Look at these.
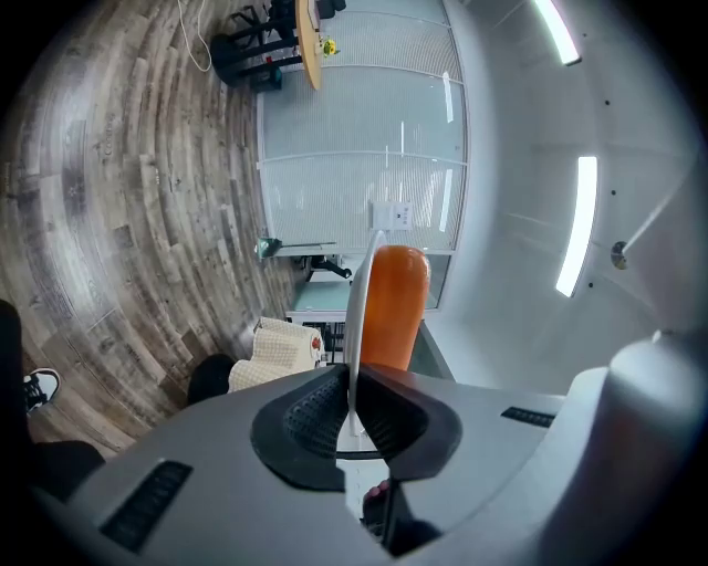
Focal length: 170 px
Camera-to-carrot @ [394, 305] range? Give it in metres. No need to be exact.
Maybe 0.1 m.
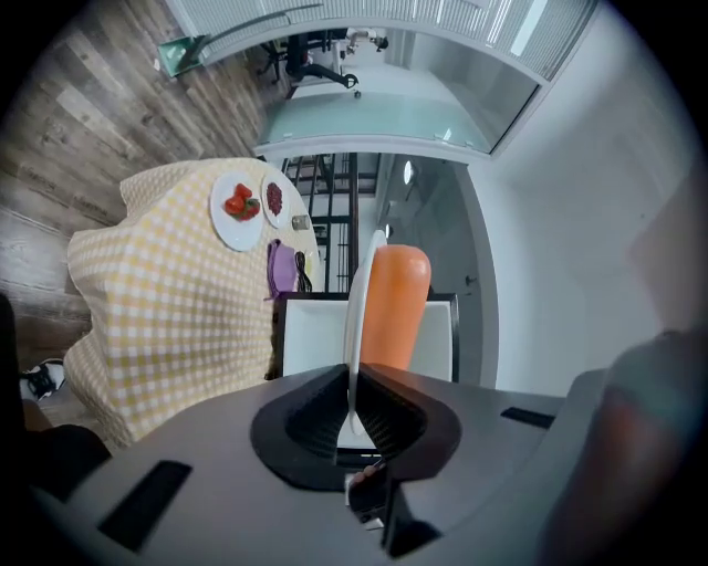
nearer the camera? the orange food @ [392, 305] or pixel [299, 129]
It looks like the orange food @ [392, 305] is nearer.
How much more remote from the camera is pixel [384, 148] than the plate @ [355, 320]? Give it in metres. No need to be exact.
I'd say 1.1 m.
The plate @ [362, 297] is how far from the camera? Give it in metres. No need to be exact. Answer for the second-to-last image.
0.1 m or so.
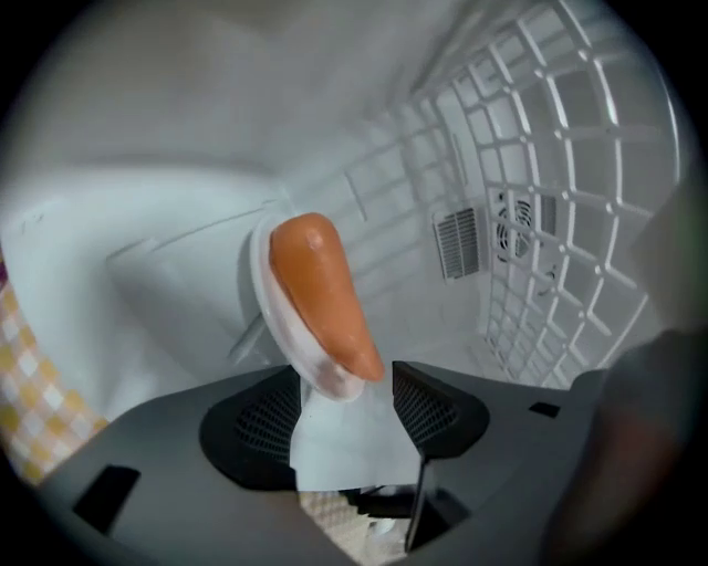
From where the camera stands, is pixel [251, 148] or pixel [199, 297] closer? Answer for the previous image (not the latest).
That's pixel [199, 297].
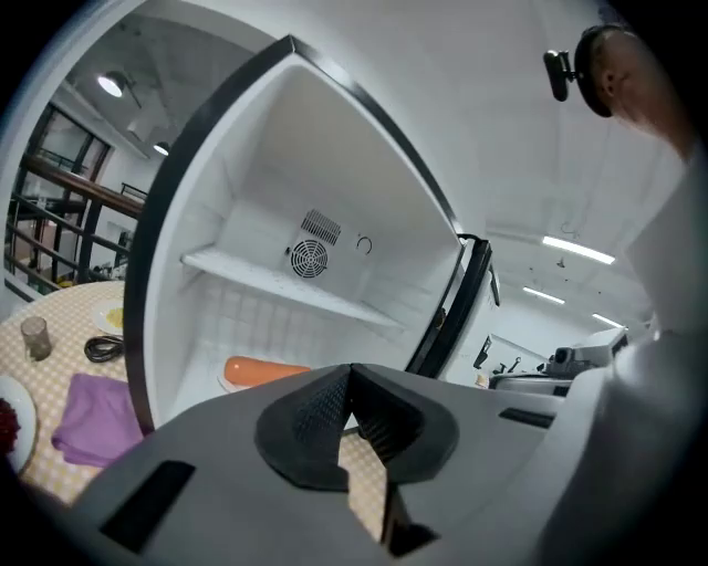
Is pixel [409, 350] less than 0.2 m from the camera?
no
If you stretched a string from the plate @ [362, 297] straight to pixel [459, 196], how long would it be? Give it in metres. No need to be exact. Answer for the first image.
Roughly 2.1 m in a straight line.
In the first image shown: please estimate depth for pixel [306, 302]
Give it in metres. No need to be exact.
Close to 2.4 m.
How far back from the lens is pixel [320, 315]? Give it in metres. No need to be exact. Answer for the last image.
Depth: 0.4 m.
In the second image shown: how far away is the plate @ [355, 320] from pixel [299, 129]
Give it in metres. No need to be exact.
About 1.8 m apart.
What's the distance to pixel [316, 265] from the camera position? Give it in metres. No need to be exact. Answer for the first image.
Roughly 2.8 m from the viewpoint.
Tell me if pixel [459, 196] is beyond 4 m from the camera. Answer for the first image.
no
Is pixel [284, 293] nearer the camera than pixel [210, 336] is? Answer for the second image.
no
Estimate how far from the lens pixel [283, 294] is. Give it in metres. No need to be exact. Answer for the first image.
Approximately 2.2 m.
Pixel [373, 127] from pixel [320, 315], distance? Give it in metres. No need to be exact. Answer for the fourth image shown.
Roughly 0.4 m in a straight line.
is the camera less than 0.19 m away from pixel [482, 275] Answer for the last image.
no
